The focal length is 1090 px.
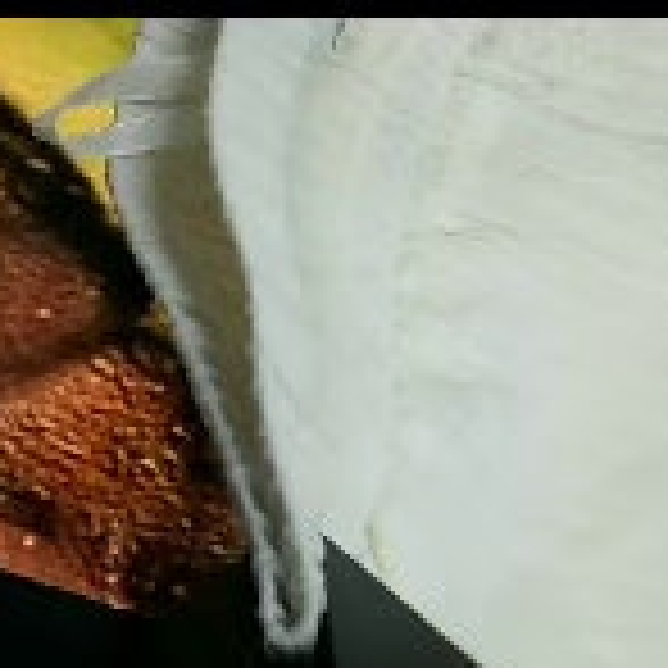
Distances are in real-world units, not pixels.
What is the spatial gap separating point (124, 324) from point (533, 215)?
9.5 cm

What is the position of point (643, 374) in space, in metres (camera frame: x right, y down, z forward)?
(0.073, 0.010, 0.262)

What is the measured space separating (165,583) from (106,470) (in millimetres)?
29

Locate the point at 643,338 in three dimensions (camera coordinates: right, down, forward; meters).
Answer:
(0.072, 0.001, 0.262)

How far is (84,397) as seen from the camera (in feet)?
0.781

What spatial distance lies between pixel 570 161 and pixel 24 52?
0.123 meters

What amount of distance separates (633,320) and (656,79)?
5.5cm

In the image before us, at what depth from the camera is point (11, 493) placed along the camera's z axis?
23.7cm

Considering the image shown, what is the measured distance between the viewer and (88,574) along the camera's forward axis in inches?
9.46

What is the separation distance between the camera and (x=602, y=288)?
0.848 feet

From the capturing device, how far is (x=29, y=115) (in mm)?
233

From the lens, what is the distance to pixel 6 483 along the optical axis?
0.237m

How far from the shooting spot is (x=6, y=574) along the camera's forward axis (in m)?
0.238

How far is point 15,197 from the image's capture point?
0.767 ft

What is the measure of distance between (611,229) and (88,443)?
0.423 feet

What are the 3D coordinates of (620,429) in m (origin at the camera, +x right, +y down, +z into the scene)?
(0.068, 0.023, 0.262)

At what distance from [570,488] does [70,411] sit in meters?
0.118

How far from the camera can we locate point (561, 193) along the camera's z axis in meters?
0.256
